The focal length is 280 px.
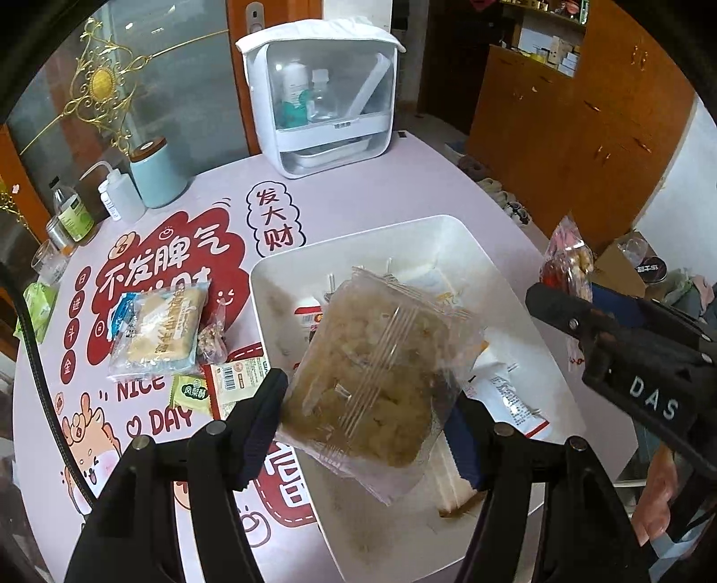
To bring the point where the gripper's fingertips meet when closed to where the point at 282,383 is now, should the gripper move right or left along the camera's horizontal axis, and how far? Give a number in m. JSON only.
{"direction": "left", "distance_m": 0.030}

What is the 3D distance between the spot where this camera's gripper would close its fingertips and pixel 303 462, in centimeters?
10.2

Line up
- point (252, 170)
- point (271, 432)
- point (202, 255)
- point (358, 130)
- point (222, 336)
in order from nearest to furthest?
point (271, 432)
point (222, 336)
point (202, 255)
point (358, 130)
point (252, 170)

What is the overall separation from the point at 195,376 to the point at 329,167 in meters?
0.437

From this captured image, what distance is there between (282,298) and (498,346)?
0.257 m

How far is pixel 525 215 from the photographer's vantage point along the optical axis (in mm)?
1487

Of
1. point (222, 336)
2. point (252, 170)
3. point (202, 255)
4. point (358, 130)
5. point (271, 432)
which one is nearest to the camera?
point (271, 432)

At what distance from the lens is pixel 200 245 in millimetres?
392

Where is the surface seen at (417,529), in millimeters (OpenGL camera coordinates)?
(60, -222, -200)

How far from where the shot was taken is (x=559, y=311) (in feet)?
0.345

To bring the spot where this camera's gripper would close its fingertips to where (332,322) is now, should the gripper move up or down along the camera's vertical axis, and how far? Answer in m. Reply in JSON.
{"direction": "up", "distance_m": 0.027}

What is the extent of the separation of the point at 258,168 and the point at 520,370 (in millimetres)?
586

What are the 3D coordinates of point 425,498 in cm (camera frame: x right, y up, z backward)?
(6.9, -19.3, -21.9)

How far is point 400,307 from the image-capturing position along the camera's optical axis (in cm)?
10.9

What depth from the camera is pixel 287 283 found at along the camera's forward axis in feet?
0.983

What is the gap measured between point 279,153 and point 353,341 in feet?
1.429

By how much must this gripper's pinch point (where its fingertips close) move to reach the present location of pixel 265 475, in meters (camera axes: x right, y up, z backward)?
(-0.092, -0.139, -0.100)

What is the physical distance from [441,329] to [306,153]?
45.0cm

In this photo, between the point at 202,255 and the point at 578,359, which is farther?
the point at 202,255

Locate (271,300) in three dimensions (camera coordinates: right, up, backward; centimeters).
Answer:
(-9.3, 0.4, -29.4)

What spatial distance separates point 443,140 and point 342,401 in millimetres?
2675

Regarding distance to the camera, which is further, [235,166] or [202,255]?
[235,166]

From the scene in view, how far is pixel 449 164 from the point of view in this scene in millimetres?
533

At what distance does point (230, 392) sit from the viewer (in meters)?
0.257

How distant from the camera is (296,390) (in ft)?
0.341

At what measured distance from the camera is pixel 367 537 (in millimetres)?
197

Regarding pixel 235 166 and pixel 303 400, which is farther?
pixel 235 166
